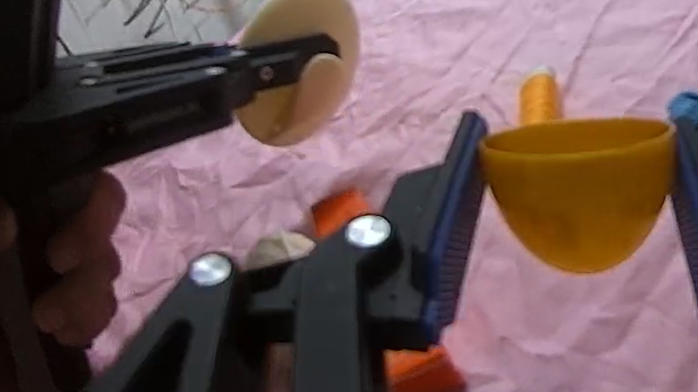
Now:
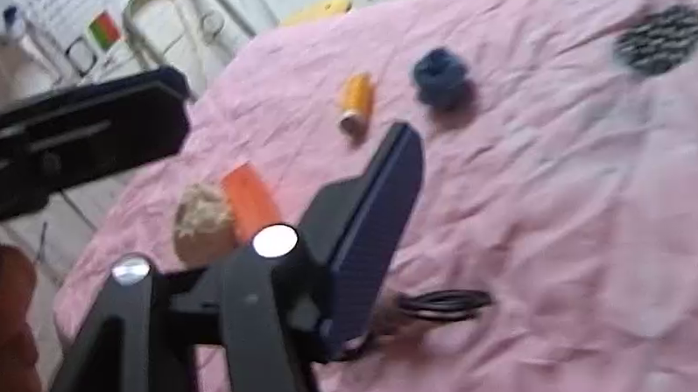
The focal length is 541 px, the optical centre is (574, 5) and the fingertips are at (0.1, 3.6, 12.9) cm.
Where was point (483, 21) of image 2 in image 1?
out of view
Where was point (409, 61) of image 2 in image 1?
[621, 68]
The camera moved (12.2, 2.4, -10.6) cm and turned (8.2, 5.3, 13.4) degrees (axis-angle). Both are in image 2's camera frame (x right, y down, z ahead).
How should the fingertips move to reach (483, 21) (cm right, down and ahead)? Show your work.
In image 1: out of view, so can't triangulate
Estimated depth ≈ 36.0 cm
Right of the camera = (x − centre x) × depth / focal length = (483 − 574) × 36.0 / 541 = -6.1 cm
Down from the camera = (y − centre y) × depth / focal length = (21 − 5) × 36.0 / 541 = 1.1 cm
From the fingertips = (right, down, depth) − fingertips = (-6.1, 1.1, 36.0) − (0.1, 3.6, 12.9) = (-6.2, -2.5, 23.1) cm
Is that point where the fingertips would close? no
